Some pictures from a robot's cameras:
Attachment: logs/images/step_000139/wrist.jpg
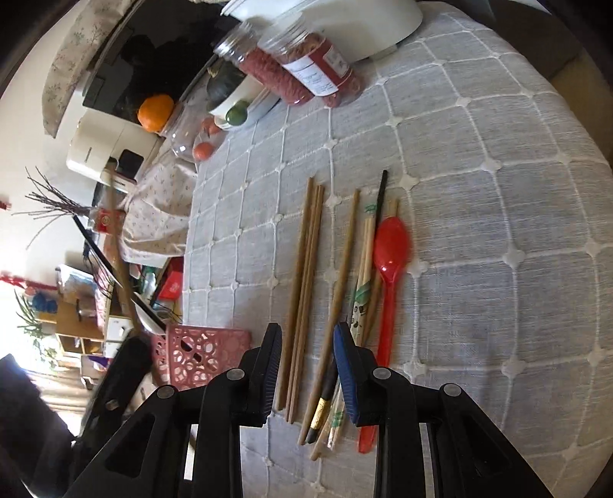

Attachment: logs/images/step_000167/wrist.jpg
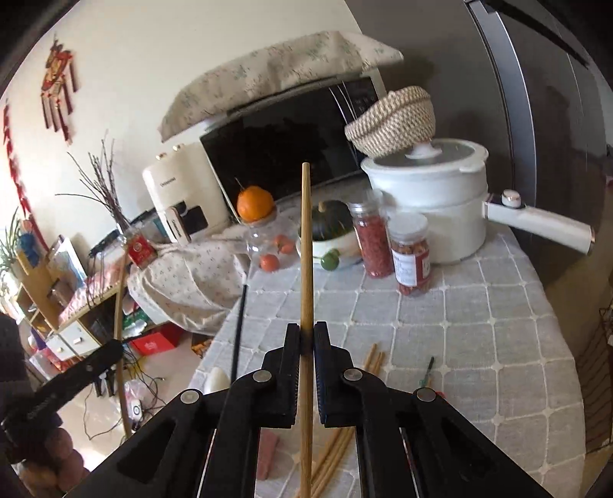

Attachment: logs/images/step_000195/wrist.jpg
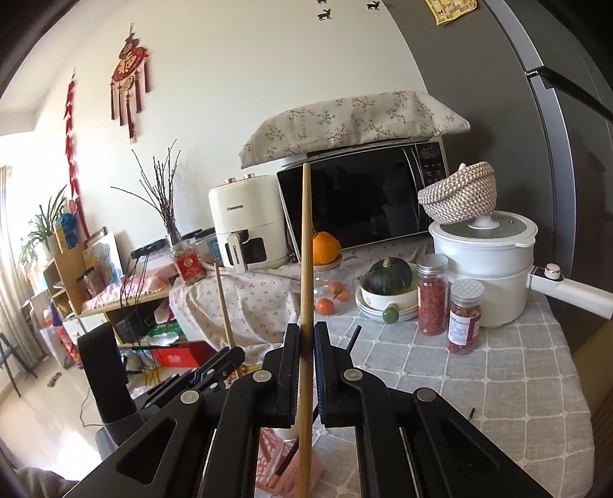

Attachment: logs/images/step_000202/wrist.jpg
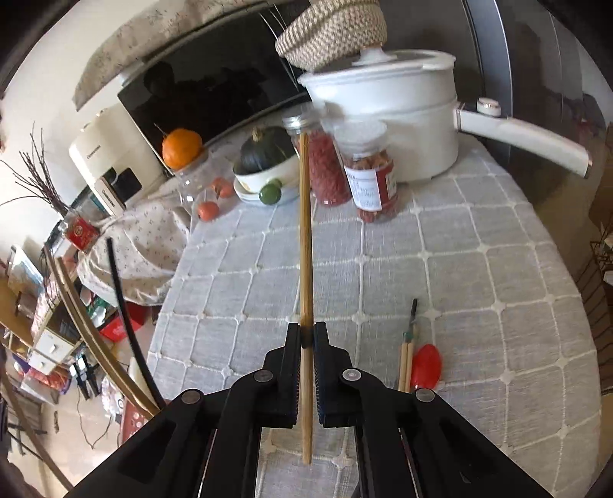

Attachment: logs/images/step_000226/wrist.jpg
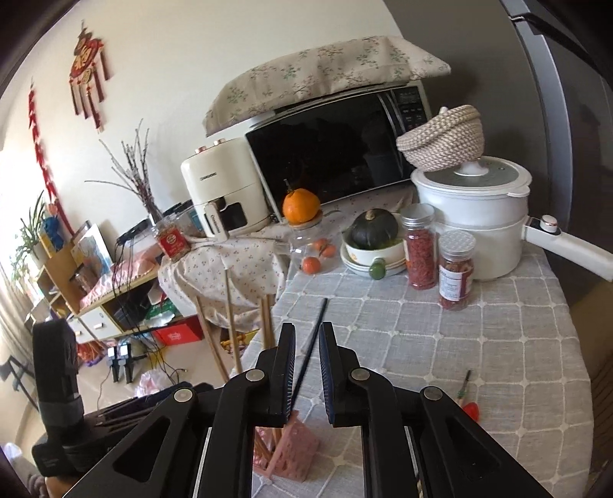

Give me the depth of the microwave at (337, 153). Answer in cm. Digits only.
51
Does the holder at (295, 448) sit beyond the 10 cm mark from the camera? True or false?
true
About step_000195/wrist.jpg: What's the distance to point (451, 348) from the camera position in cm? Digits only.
33
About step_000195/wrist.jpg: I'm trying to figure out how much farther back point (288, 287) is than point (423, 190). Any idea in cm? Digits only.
26
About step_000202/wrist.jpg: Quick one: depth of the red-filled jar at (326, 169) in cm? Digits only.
29
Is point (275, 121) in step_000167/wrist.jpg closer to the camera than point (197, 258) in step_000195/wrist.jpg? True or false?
true
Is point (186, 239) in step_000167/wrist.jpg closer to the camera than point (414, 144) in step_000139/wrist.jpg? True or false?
false
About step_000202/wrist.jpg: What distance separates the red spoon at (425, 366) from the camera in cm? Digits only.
17
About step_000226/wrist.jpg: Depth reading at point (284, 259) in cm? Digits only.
65
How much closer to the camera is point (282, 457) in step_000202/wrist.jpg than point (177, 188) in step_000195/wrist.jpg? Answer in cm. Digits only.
74
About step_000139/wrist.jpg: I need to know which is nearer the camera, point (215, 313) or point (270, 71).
point (270, 71)
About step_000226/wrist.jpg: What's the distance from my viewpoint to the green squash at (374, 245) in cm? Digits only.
44
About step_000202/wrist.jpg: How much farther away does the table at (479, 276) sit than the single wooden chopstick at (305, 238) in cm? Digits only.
7
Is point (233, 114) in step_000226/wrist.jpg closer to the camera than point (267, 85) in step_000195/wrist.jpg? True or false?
true
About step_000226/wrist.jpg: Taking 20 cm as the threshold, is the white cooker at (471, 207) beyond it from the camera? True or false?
true
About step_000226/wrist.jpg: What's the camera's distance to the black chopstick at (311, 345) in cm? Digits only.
39
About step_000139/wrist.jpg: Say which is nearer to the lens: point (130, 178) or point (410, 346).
point (410, 346)
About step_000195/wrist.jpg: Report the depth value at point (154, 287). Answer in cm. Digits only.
81
